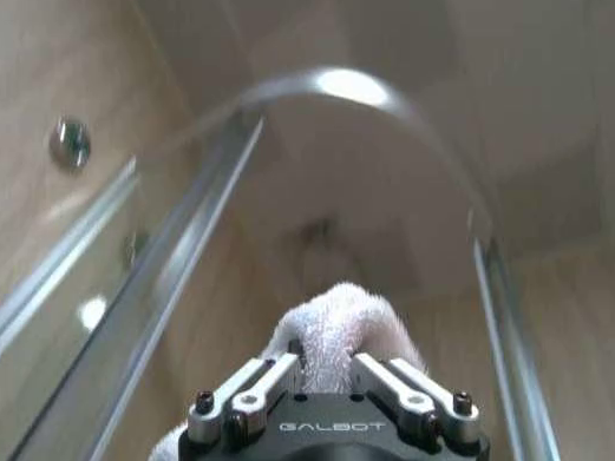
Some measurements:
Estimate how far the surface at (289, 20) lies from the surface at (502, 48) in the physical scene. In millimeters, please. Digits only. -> 608
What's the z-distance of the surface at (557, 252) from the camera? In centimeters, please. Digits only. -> 136.9
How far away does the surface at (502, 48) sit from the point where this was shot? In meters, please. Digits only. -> 1.095
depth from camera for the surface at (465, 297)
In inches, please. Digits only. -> 56.6
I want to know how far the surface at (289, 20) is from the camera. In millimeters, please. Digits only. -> 1149
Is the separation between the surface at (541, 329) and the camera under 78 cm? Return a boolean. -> False
